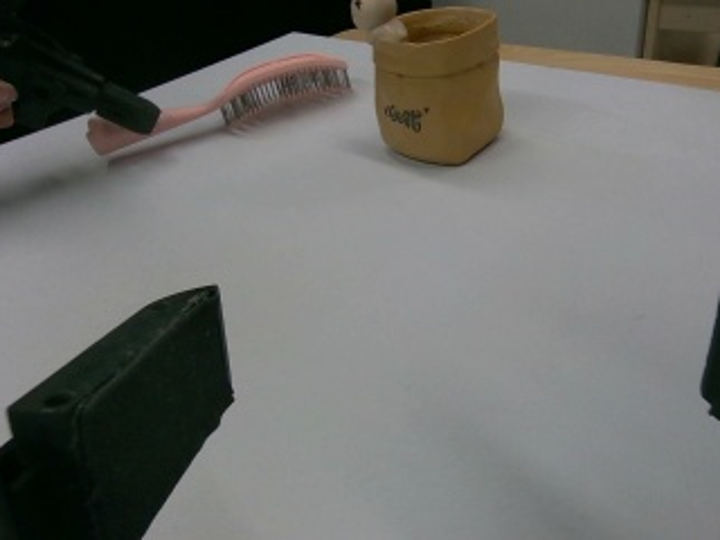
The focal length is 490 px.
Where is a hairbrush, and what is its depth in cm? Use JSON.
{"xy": [302, 77], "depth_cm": 44.0}
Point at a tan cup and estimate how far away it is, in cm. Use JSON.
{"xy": [439, 104], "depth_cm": 28.6}
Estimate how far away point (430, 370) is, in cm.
19.5
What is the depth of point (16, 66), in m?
0.318
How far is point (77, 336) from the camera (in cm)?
24.5
